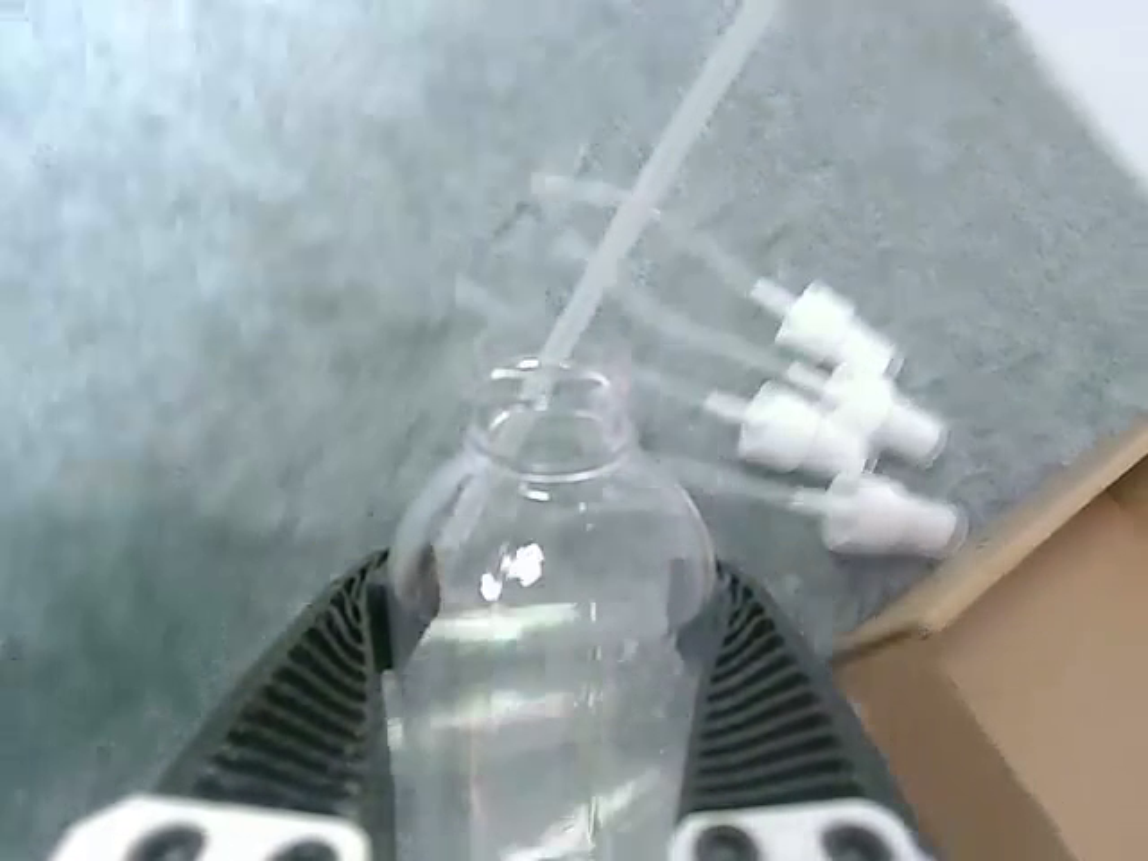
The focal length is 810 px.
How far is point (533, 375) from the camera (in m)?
0.251
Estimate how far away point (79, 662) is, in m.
0.191
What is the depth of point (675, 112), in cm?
32.2
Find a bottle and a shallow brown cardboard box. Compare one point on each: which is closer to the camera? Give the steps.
Bottle: pixel (580, 707), depth ≈ 12.3 cm
Shallow brown cardboard box: pixel (998, 682), depth ≈ 24.6 cm
Compare the depths: 12.3 < 24.6
Closer: bottle
